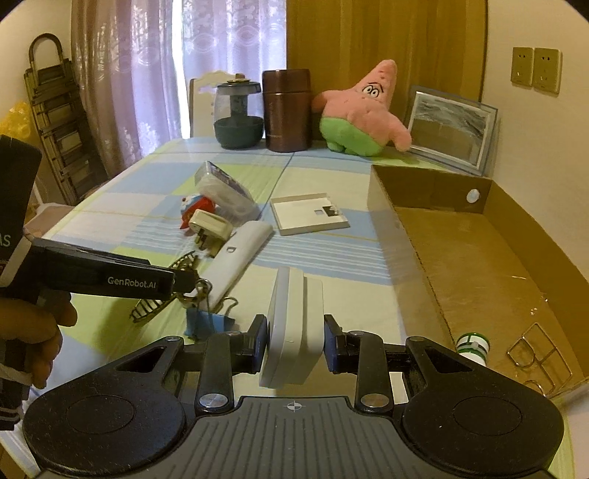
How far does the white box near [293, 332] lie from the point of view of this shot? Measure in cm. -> The depth is 11.5 centimetres.
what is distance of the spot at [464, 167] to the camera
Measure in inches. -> Maybe 19.7 inches.
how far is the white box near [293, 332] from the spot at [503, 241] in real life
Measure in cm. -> They're about 36.6 centimetres apart.
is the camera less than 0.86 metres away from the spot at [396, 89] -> Yes.
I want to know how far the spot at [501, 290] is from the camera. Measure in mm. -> I'd say 243 millimetres.
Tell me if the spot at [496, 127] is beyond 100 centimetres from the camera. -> No.
